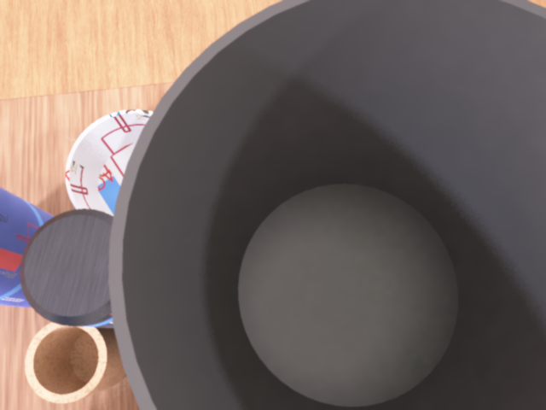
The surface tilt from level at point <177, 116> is 87 degrees.
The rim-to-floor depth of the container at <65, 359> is 0.053 metres.
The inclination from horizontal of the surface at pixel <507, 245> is 79 degrees.
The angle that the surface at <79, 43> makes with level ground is 0 degrees.
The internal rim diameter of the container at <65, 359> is 0.038 metres.
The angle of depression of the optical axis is 75 degrees.
